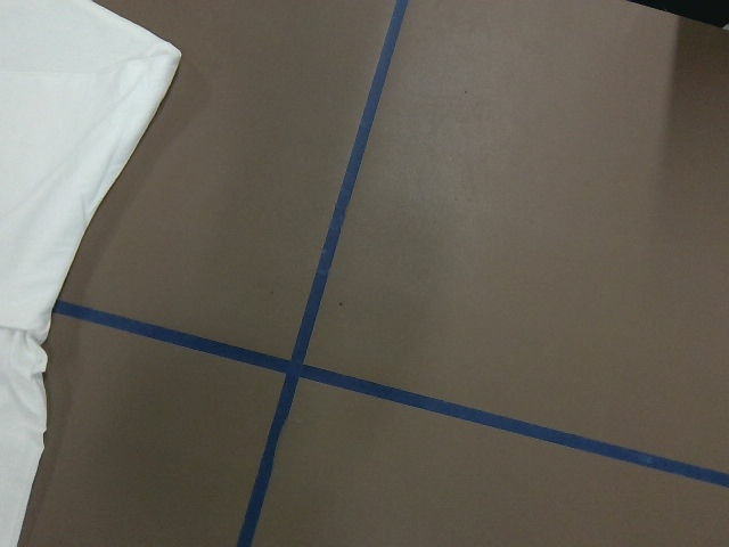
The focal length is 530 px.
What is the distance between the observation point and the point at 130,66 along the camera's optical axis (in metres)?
0.427

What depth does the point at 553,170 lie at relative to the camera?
448 millimetres

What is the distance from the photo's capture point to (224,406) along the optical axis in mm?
389

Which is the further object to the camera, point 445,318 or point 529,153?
point 529,153

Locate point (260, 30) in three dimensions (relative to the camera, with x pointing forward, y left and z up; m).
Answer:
(0.454, 0.091, 0.208)

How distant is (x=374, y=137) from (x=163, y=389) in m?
0.259

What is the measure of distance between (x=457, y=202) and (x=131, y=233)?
0.856ft

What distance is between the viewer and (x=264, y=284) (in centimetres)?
41.0

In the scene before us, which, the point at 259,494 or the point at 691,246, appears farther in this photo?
the point at 691,246

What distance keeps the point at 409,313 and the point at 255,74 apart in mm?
239

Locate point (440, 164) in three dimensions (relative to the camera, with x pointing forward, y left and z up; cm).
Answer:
(44.1, -6.2, 9.0)

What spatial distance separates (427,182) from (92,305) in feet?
0.915

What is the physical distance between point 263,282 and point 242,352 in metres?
0.056

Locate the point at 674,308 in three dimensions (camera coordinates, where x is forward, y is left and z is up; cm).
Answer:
(43.1, -25.3, -3.0)

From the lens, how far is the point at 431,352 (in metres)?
0.409

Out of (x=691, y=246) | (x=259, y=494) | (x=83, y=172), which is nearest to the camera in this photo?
(x=259, y=494)

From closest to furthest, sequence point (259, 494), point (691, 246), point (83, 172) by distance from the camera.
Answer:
point (259, 494)
point (83, 172)
point (691, 246)

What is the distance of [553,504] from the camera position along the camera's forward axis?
0.393m

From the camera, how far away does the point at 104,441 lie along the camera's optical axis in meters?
0.378

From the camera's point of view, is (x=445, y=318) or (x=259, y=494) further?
(x=445, y=318)

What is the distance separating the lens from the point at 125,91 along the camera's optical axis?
1.392 ft

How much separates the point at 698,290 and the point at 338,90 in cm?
34.4

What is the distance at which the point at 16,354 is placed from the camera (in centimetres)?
37.8
